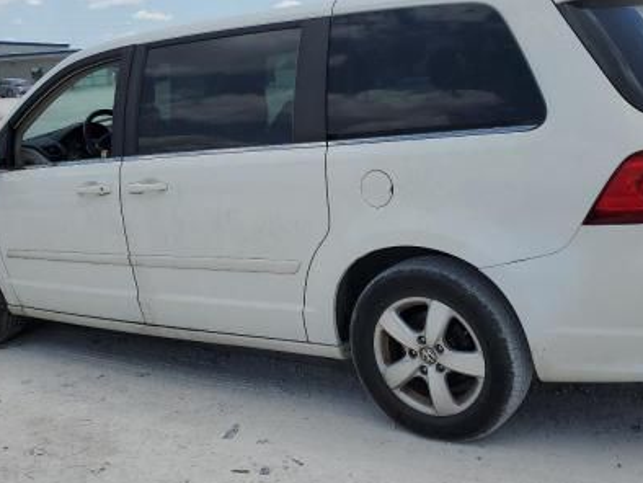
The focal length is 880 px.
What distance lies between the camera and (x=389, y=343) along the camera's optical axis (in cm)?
368

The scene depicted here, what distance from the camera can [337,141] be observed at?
3.69 metres

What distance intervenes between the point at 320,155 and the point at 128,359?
203cm

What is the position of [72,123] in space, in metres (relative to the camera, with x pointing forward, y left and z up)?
(5.22, 1.47, 0.70)

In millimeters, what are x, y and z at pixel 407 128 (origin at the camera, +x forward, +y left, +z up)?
(3511, -344, 456)

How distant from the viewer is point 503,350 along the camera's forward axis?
331cm

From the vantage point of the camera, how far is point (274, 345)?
407cm

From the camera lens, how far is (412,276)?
3471mm

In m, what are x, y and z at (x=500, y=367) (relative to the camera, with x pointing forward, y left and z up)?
(3.34, -0.68, -0.48)

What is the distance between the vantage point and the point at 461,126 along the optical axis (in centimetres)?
337

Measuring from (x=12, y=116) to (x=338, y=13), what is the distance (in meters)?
2.23

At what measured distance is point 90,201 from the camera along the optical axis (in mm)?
4603

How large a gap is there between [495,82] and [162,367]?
2533 millimetres

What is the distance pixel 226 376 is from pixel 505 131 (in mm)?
2151

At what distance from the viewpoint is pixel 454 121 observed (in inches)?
133

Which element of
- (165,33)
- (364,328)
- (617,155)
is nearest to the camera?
(617,155)

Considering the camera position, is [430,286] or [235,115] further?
[235,115]

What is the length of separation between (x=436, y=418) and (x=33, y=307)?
2.67 metres

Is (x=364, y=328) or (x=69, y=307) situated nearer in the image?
(x=364, y=328)

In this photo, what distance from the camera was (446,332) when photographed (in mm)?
3498

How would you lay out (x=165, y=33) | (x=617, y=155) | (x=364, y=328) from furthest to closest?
1. (x=165, y=33)
2. (x=364, y=328)
3. (x=617, y=155)

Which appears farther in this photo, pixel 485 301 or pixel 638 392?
pixel 638 392

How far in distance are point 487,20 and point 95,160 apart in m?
2.26
